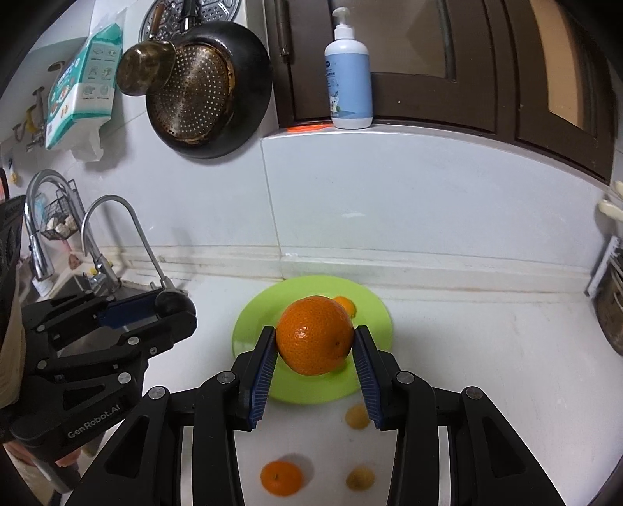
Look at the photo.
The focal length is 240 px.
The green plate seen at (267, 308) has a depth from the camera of thirty-six centimetres.
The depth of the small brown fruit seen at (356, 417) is twenty-one centimetres.
